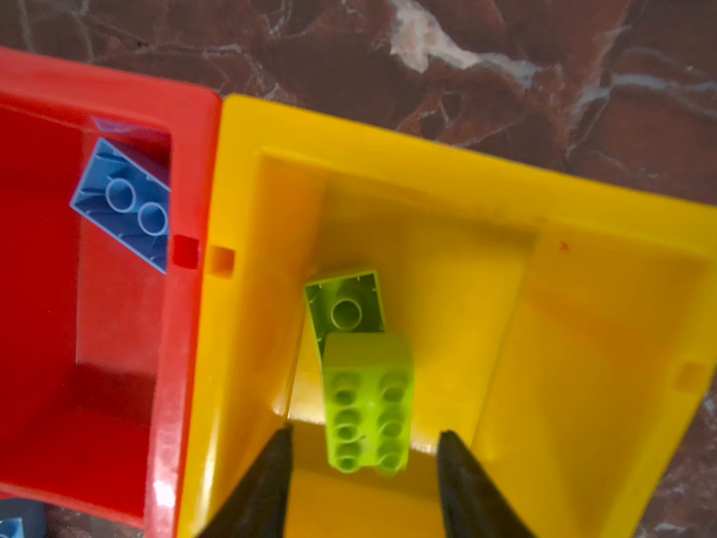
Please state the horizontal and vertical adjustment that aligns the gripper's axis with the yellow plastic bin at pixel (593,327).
right: 7.3 centimeters, up: 3.1 centimeters
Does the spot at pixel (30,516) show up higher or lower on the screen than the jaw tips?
lower
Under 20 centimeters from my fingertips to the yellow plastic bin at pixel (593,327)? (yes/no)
yes
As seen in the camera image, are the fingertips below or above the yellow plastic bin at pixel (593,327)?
below
